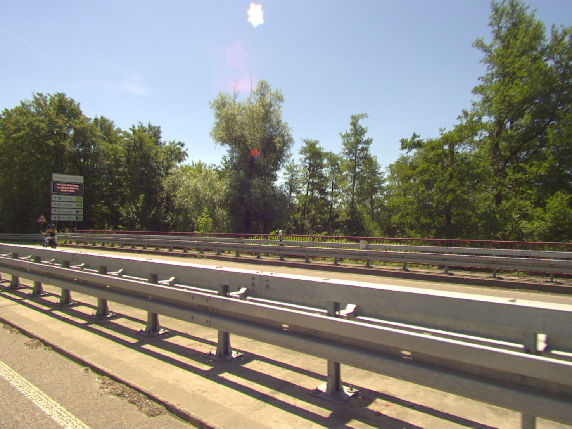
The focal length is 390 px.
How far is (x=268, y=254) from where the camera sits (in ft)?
54.0

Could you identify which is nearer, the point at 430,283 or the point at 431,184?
the point at 430,283

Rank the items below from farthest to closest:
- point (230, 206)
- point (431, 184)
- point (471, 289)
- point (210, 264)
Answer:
point (230, 206), point (431, 184), point (210, 264), point (471, 289)

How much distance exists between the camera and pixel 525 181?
2726 cm

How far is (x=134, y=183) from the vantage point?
3590 cm

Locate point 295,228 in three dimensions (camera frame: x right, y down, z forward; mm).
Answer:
(897, 1372, 38138)

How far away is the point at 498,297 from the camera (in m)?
9.50

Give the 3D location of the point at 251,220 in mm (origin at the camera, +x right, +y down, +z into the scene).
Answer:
(-3391, 617, 38186)

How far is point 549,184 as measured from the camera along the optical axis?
2398 centimetres

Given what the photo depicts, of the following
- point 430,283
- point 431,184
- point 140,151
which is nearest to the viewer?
point 430,283

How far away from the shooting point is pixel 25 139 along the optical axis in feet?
128

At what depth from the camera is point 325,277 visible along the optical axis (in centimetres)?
1290

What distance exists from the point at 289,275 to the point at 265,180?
1994 centimetres

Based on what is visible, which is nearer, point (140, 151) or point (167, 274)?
point (167, 274)

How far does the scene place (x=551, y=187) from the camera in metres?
25.0

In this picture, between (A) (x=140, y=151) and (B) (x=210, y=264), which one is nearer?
(B) (x=210, y=264)

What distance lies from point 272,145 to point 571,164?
71.4ft

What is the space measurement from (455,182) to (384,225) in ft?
75.6

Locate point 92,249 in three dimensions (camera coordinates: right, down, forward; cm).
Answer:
(-1331, 234, 2592)

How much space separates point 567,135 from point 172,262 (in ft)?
72.5

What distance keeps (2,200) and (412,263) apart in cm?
4818

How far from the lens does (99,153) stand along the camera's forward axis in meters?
41.4

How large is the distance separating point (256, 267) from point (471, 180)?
14470mm
